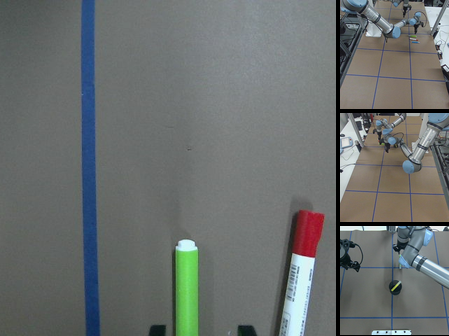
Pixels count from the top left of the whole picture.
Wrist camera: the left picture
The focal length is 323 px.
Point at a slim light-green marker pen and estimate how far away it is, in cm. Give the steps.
Location: (186, 290)
Edge pixels: (175, 287), (198, 287)
Apparent span = 198 − 175 = 23 px
Real span ≈ 1.6 cm
Distance from the camera = focal length × real span / apparent span = 323 × 1.6 / 23 = 22.5 cm
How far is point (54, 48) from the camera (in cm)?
24.5
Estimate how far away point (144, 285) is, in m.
0.232
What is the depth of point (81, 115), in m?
0.241
